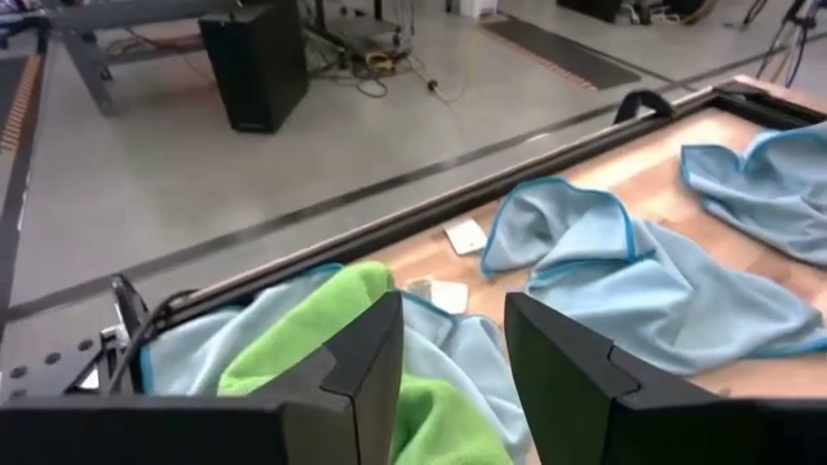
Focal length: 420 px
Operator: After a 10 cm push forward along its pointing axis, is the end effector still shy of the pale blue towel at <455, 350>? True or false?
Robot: True.
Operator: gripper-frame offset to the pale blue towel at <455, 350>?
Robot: Right 2.0 cm, down 14.8 cm, forward 19.1 cm.
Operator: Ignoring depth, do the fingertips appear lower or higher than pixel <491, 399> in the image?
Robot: Higher.
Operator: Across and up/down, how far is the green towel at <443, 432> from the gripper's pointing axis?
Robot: Right 0.5 cm, down 13.6 cm.
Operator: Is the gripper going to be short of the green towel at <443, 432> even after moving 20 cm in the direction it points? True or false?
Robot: False.
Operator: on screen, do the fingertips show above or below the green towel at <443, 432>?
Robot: Above.
